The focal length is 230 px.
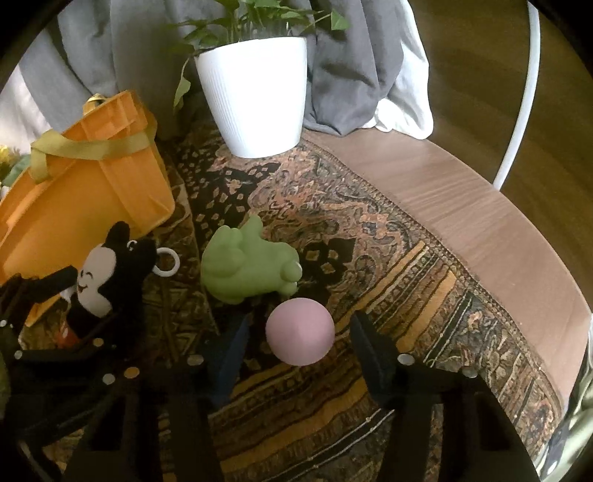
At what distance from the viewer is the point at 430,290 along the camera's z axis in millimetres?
146

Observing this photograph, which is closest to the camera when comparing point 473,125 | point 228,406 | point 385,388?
point 385,388

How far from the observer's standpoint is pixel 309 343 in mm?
104

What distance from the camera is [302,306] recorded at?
11.1cm

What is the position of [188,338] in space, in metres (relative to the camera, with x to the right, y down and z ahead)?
(-0.076, 0.057, 0.136)

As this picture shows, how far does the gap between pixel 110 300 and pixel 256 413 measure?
12.4cm

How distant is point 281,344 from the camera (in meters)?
0.108

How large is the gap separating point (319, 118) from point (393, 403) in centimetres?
36.6

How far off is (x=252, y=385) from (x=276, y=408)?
2.0 cm

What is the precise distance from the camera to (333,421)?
4.02 inches

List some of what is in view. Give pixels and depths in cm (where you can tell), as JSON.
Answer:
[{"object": "rug", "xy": [370, 259], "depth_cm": 16.7}, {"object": "plush", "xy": [107, 274], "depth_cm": 11.8}, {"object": "green soft toy", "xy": [248, 272], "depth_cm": 12.5}, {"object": "pink ball", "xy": [300, 332], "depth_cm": 10.4}, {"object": "white hoop", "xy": [527, 96]}, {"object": "white ribbed pot", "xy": [255, 96], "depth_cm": 20.4}]

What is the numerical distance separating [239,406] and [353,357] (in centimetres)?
7.4

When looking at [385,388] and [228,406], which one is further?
[228,406]

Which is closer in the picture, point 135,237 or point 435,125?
point 135,237

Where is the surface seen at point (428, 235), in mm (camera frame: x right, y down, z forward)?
(113, -17, 179)

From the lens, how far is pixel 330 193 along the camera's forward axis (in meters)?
0.217

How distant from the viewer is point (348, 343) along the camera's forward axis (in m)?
0.130

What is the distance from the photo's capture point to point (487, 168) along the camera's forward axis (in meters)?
0.230
